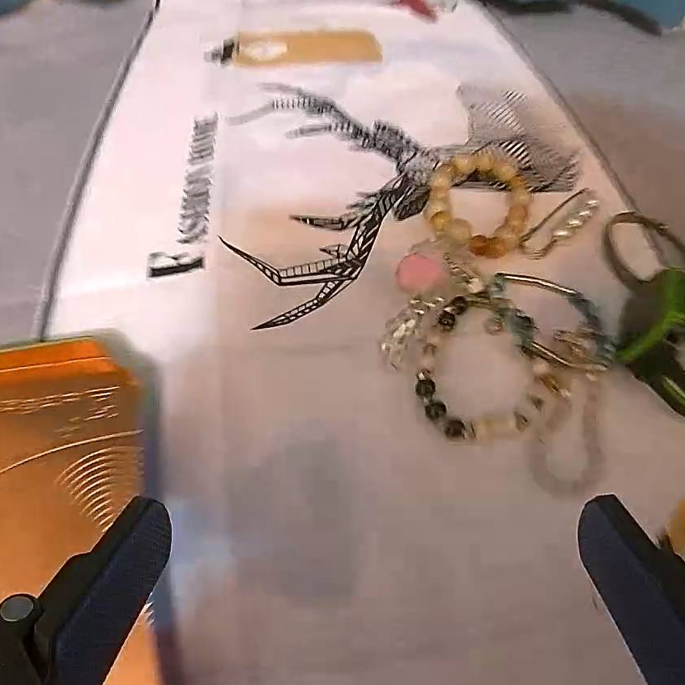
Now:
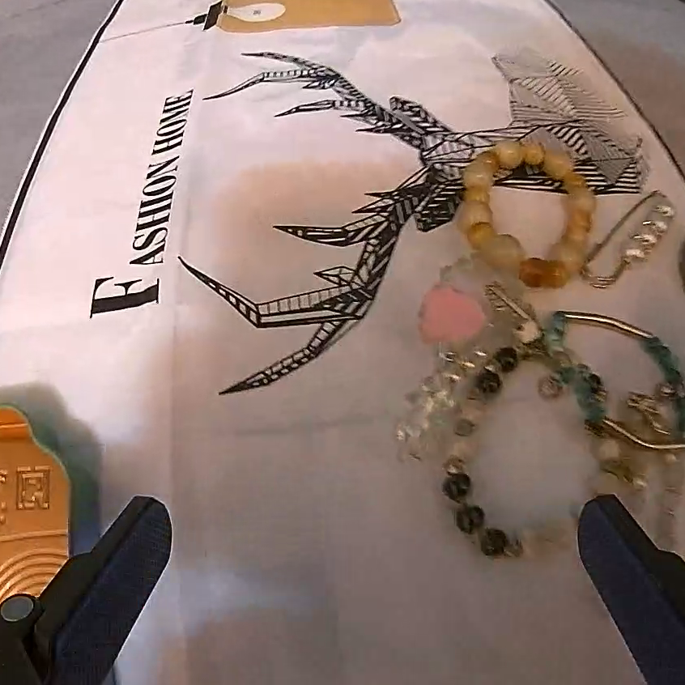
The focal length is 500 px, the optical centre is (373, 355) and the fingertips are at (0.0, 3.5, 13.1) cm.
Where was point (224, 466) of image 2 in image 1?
[257, 378]
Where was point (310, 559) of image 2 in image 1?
[320, 440]
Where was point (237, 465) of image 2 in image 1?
[266, 376]
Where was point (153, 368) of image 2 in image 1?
[202, 314]
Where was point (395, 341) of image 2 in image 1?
[379, 292]
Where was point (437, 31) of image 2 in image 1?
[413, 66]
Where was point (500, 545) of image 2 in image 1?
[459, 429]
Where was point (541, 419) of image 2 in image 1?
[487, 345]
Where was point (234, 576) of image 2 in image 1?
[264, 455]
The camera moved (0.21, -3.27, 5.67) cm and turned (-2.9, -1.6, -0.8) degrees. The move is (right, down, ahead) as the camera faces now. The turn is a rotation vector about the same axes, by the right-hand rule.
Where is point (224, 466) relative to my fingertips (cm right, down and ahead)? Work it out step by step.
Match in image 1: (257, 378)
Lens distortion: small
With the camera's turn undone = (257, 378) rotated by (2.9, 1.6, 0.8) degrees = (272, 351)
Shift in y = 351 − 466 = -115 px
Pixels from centre = 351 − 355 = -4 px
Depth = (focal length × move down − pixels from centre × move ahead) / shift = (500 × (-3.27) − (-4) × 5.67) / (-115) = (-1635 − (-22.68)) / (-115) = -1612.32 / (-115) = 14.0 cm
Right of the camera ≈ -4.4 cm
Down from the camera ≈ 3.3 cm
From the fingertips = (right, down, depth) − fingertips = (-4.4, 3.3, 14.0) − (0.0, 3.5, 13.1) = (-4.4, -0.2, 0.9) cm
Would closing now pinch that exact spot? maybe
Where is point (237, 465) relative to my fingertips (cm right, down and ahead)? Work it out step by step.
Match in image 1: (266, 376)
Lens distortion: small
With the camera's turn undone = (266, 376) rotated by (2.9, 1.6, 0.8) degrees = (280, 349)
Shift in y = 349 − 465 = -116 px
Pixels from centre = 349 − 355 = -6 px
Depth = (focal length × move down − pixels from centre × move ahead) / shift = (500 × (-3.27) − (-6) × 5.67) / (-116) = (-1635 − (-34.02)) / (-116) = -1600.98 / (-116) = 13.8 cm
Right of the camera ≈ -3.9 cm
Down from the camera ≈ 3.2 cm
From the fingertips = (right, down, depth) − fingertips = (-3.9, 3.2, 13.8) − (0.0, 3.5, 13.1) = (-3.9, -0.3, 0.7) cm
Would closing now pinch that exact spot? maybe
